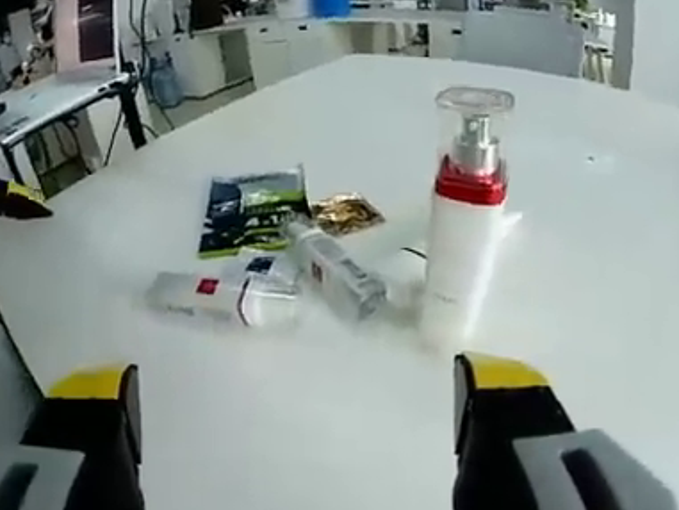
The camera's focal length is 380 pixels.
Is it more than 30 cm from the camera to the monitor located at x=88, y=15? Yes
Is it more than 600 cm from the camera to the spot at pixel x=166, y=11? No
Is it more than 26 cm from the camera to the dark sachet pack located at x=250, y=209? Yes
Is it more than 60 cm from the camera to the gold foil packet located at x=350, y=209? No
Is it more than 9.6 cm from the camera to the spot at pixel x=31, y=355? Yes
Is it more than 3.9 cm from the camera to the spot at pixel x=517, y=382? Yes
